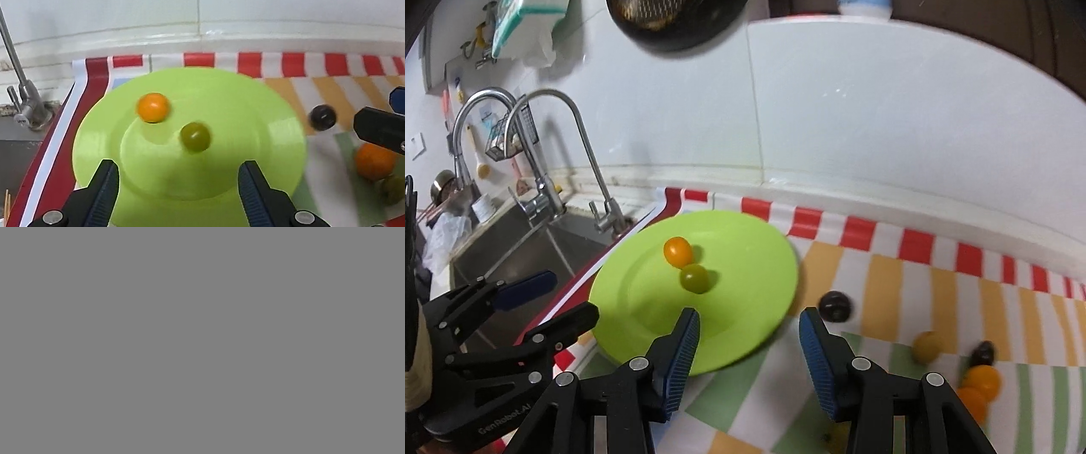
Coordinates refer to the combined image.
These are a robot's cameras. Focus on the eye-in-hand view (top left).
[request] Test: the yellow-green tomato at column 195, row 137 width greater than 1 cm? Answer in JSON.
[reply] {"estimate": true}
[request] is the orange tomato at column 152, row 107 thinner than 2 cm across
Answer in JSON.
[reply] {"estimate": false}
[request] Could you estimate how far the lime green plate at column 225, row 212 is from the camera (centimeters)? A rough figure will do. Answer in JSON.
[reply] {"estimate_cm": 19}
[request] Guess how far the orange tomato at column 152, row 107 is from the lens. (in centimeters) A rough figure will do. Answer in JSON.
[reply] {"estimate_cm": 27}
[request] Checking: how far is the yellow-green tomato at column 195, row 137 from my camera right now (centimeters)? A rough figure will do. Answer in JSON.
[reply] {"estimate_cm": 24}
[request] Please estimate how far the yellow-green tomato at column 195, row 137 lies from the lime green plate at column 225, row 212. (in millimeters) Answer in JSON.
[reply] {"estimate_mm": 75}
